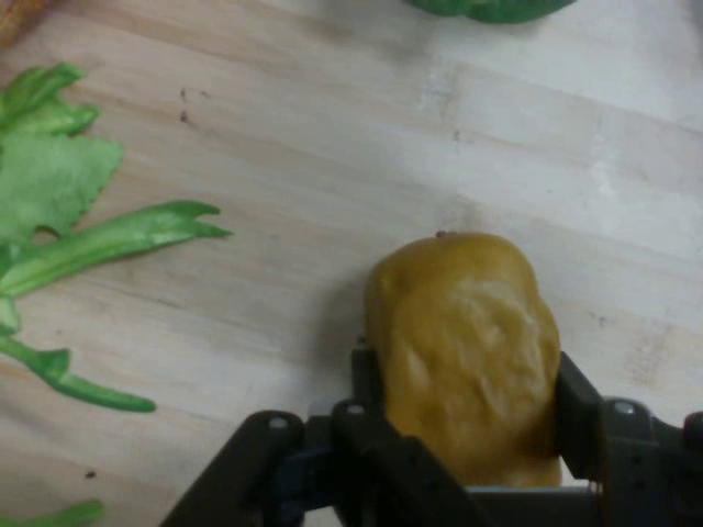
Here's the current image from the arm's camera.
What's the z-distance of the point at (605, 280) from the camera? 23.3 centimetres.
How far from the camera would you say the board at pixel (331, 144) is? About 23.0 centimetres.
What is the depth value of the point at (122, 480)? Roughly 21.2 centimetres.
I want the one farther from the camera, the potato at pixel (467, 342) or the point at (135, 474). The point at (135, 474) is the more distant one.
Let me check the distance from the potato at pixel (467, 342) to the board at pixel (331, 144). It's about 10.0 centimetres.
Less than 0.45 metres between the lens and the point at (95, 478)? Yep
